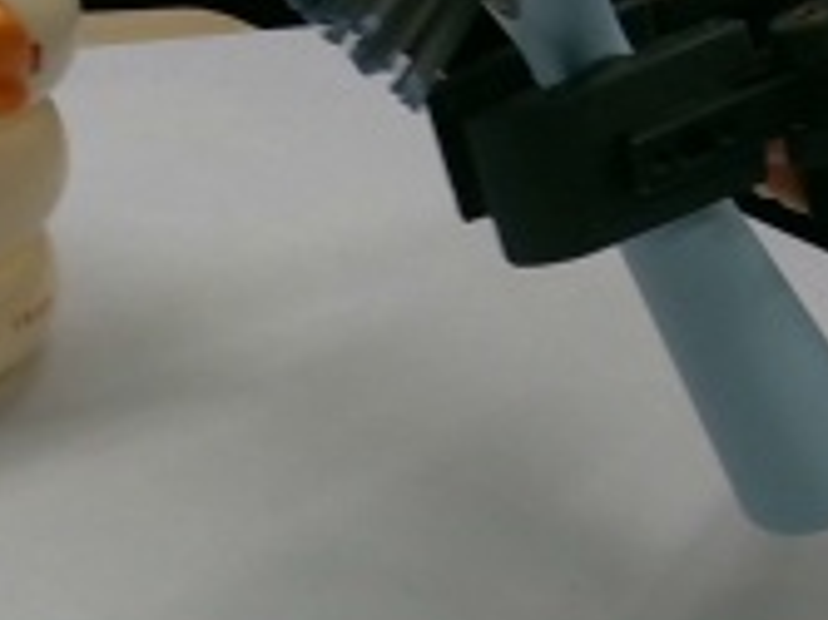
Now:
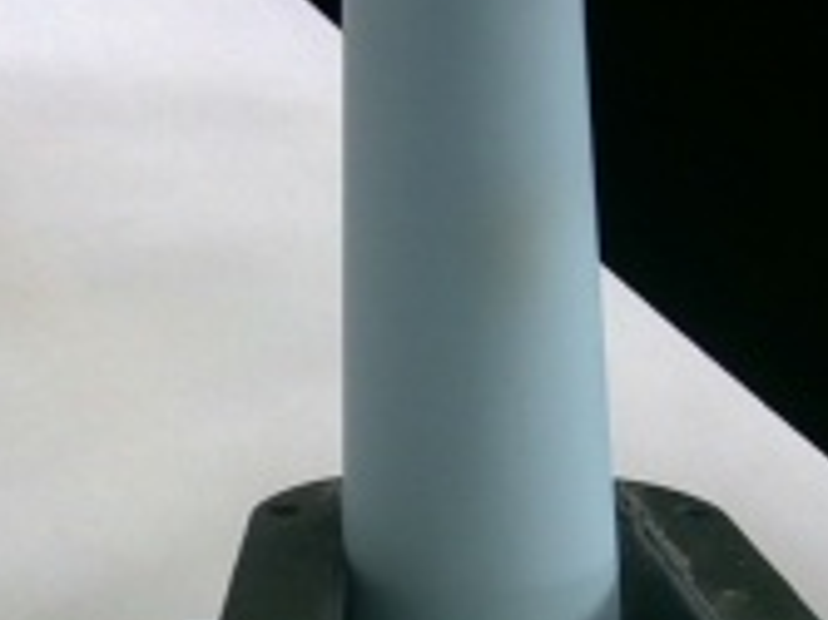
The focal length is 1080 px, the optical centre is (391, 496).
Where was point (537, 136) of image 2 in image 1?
hidden
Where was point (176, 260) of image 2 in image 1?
[414, 323]
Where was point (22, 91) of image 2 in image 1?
[274, 232]
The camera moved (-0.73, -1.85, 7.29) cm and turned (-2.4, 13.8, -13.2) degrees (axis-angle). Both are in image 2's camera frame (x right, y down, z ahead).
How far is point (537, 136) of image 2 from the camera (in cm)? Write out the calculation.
Same point in image 1: hidden, so can't triangulate
Depth by eye ≈ 9.0 cm
